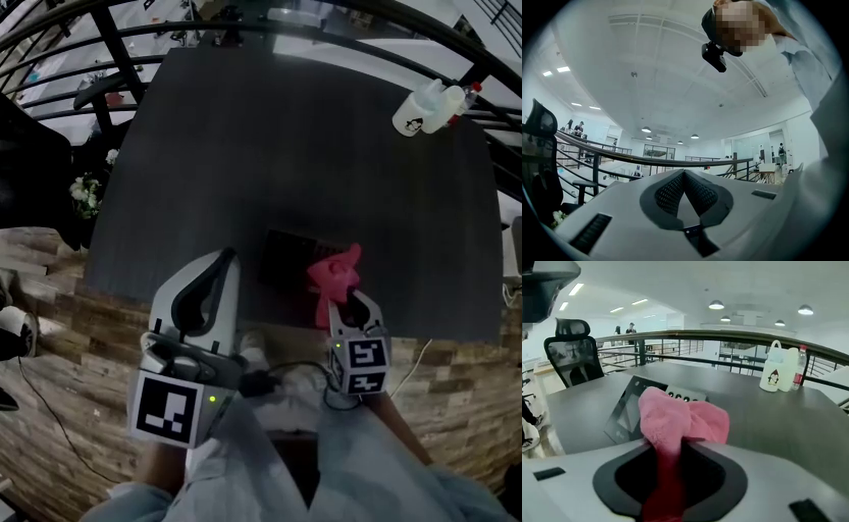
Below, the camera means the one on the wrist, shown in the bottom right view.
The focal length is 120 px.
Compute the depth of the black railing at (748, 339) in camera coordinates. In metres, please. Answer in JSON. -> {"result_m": 0.679}
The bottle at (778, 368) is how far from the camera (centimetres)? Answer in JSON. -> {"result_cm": 41.8}
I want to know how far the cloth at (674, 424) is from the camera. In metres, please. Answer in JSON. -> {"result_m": 0.097}
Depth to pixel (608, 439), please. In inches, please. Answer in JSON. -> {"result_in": 7.9}
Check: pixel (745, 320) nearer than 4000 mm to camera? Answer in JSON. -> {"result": false}
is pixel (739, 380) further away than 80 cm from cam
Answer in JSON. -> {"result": false}
